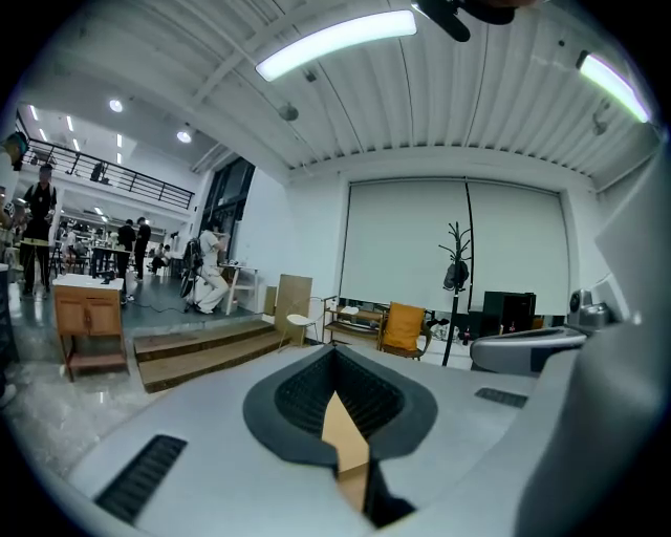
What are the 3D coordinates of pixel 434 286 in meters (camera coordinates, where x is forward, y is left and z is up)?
(1.833, -1.279, -0.247)

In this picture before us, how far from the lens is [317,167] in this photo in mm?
2428

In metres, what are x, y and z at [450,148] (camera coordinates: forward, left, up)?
(1.578, -1.581, 1.633)

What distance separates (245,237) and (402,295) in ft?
10.418

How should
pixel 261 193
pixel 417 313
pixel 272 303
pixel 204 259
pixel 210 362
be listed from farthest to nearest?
pixel 261 193 → pixel 272 303 → pixel 204 259 → pixel 417 313 → pixel 210 362

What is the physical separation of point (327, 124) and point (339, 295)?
7.766 ft

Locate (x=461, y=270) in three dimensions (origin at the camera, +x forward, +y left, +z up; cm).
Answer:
(139.5, -132.2, -2.6)

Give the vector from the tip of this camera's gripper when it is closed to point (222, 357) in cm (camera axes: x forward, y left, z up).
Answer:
(120.7, 116.4, -87.5)

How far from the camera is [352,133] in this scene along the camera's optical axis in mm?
1764

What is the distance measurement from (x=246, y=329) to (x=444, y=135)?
374.3cm

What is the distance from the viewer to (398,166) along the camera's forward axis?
195.8 centimetres

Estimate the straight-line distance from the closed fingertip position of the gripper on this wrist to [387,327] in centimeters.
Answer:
175.9

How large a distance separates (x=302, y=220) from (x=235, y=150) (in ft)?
4.894

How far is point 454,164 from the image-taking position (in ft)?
5.329

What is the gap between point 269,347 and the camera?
1819 mm

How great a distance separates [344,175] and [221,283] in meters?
2.550

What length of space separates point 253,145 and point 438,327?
3.605 metres

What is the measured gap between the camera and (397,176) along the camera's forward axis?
7.049 ft

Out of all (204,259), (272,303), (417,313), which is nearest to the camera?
(417,313)

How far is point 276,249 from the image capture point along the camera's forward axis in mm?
2695

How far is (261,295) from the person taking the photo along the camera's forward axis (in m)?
2.636

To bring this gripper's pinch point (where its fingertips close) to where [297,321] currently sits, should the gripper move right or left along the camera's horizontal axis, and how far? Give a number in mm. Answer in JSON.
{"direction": "left", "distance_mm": 471}

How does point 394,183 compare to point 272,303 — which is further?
point 272,303

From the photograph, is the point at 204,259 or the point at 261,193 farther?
the point at 261,193

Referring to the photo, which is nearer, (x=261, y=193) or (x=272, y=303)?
(x=272, y=303)

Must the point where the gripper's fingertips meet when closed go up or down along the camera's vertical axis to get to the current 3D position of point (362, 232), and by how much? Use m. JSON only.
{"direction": "up", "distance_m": 0.582}

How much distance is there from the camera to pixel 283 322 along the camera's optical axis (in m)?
2.374
